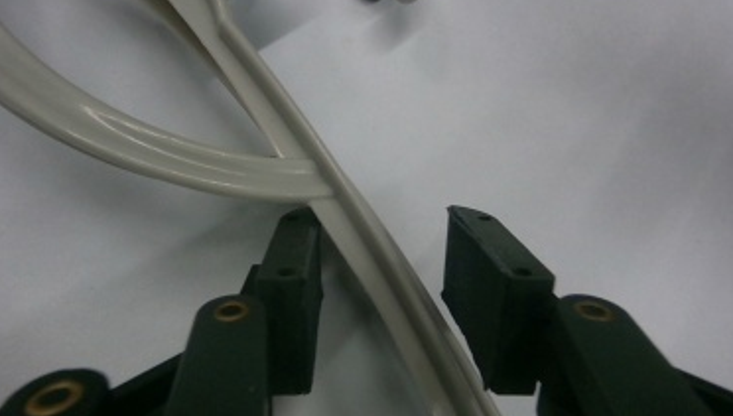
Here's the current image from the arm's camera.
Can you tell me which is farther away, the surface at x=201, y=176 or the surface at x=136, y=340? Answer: That's the surface at x=136, y=340.
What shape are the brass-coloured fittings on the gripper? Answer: They are round, like rings.
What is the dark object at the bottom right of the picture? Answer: It is one of the gripper's jaws.
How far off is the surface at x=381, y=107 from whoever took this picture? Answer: It's 14.1 centimetres away.
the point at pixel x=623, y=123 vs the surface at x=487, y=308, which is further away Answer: The point at pixel x=623, y=123 is further away.
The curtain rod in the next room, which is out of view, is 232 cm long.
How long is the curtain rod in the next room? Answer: The curtain rod is 232 cm long.
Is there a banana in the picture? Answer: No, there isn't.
